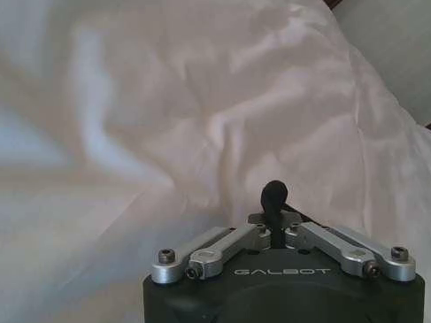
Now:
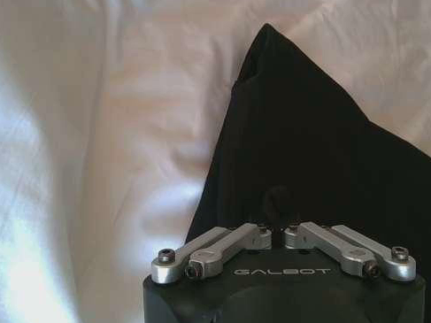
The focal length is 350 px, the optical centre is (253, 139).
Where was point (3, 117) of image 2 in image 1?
out of view
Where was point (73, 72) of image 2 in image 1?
out of view
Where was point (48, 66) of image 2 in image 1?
out of view
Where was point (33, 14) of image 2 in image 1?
out of view
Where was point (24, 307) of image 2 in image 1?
out of view
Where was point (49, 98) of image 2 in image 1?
out of view
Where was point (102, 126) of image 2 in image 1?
out of view
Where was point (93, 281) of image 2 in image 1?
out of view
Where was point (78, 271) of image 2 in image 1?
out of view
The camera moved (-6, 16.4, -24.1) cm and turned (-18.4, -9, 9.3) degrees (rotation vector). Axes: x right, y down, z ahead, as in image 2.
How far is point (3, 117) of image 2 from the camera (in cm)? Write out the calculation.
Same point in image 1: out of view, so can't triangulate
Estimated depth ~ 16.6 cm
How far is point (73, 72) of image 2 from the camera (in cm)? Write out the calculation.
Same point in image 1: out of view, so can't triangulate
Estimated depth ~ 22.6 cm
